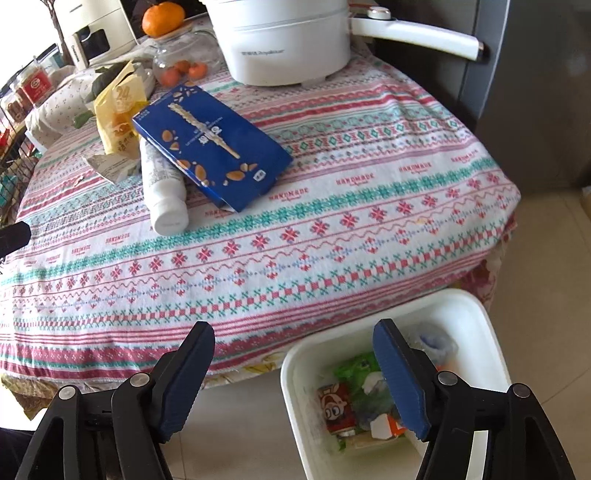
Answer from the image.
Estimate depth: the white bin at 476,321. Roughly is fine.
About 0.23 metres.

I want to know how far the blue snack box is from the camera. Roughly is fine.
About 0.25 metres.

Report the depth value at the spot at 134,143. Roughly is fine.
About 0.34 metres.

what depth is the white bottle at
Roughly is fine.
About 0.24 metres.

